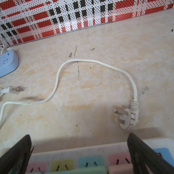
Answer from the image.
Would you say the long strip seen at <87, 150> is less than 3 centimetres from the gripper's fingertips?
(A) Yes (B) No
(B) No
